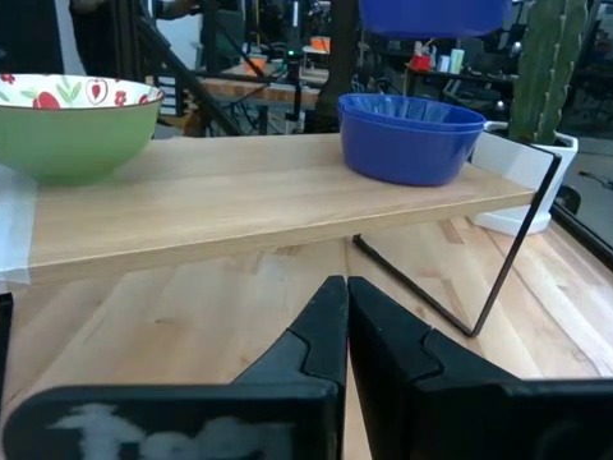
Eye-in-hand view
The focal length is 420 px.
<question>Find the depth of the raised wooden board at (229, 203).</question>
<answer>around 25.8 cm</answer>
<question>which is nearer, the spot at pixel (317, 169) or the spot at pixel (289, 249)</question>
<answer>the spot at pixel (317, 169)</answer>
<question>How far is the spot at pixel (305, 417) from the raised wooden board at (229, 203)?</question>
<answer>around 23.1 cm</answer>
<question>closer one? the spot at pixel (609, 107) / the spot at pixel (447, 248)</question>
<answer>the spot at pixel (447, 248)</answer>
